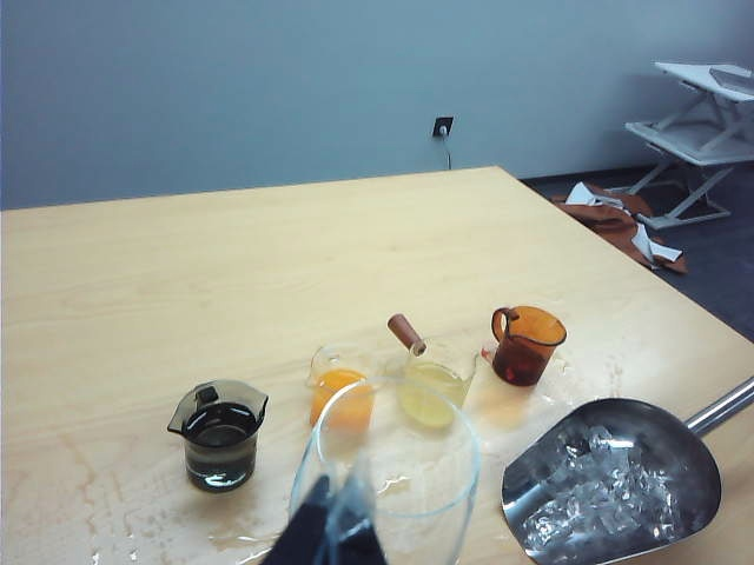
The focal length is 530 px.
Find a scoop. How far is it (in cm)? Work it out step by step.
Position in the image: (613, 483)
Opposite edges: (502, 496), (715, 465)
Apparent size = √((715 − 502)² + (496 − 465)²) = 215 px
True size ≈ 17.0 cm
Distance = focal length × true size ÷ apparent size = 530 × 17.0 ÷ 215 = 41.9 cm
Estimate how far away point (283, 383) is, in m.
0.48
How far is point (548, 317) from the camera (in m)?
0.53
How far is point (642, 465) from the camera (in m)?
0.44
